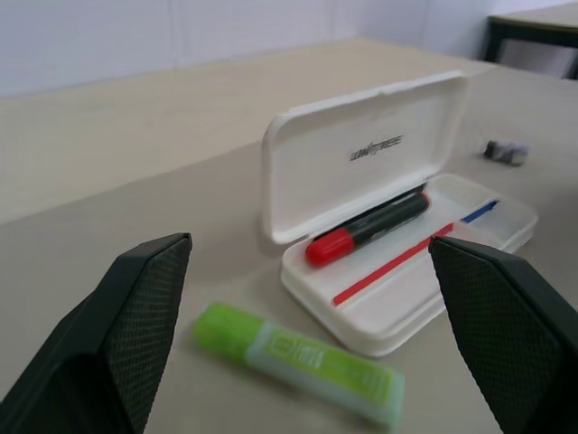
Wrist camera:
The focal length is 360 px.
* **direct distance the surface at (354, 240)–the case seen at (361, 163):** 51 mm
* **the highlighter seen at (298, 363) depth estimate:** 173 mm
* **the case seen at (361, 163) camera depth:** 234 mm
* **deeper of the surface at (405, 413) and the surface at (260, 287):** The surface at (260, 287)
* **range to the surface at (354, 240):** 233 mm
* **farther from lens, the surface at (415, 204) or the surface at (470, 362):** The surface at (415, 204)
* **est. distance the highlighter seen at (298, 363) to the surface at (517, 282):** 125 mm
